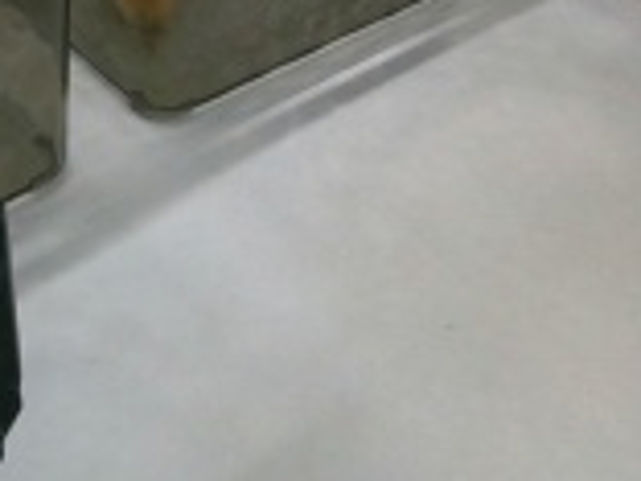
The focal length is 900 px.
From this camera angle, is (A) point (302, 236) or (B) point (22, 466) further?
(A) point (302, 236)

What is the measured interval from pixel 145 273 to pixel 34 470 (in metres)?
0.06

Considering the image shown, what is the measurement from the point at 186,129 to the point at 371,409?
3.86 inches

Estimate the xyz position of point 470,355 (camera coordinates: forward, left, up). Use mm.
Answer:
(217, -35, -27)

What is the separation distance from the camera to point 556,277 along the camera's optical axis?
24.1 cm

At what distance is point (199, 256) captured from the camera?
0.22m

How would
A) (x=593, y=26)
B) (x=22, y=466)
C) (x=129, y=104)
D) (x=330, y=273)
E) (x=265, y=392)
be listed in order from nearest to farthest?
1. (x=22, y=466)
2. (x=265, y=392)
3. (x=330, y=273)
4. (x=129, y=104)
5. (x=593, y=26)

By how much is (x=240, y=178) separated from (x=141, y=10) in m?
0.05

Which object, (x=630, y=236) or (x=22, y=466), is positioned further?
(x=630, y=236)

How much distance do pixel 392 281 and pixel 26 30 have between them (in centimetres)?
10.6

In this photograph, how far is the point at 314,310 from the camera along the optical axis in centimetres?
21.6

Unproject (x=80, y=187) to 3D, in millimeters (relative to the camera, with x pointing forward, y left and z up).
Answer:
(228, 63, 14)

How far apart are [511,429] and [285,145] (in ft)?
0.33

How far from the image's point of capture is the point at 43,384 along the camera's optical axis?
0.614 ft

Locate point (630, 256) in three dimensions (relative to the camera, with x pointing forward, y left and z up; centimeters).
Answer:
(25.2, -8.5, -0.4)

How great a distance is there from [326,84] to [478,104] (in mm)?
50

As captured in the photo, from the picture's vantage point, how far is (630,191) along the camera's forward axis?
272 millimetres

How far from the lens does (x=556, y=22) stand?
1.090 ft

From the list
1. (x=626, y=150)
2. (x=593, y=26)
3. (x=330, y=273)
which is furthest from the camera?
(x=593, y=26)

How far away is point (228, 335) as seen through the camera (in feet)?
0.68

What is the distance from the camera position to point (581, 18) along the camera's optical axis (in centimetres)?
33.9

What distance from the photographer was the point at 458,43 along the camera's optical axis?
1.018ft

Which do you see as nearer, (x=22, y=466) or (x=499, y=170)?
(x=22, y=466)
